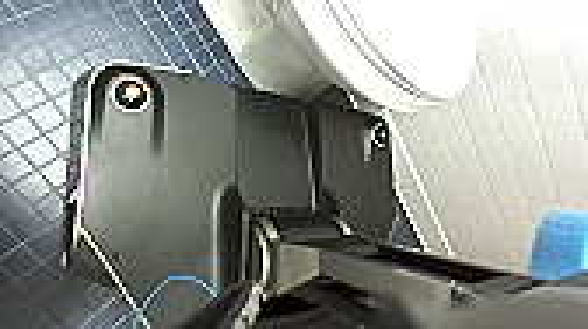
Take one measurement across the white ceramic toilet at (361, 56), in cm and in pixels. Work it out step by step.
Physical span: about 56.0 cm
Opposite edges: (236, 56), (474, 56)
Span in pixels = 474 - 236 = 238 px
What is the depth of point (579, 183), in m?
0.746
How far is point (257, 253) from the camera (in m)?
0.475
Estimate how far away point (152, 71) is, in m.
0.483
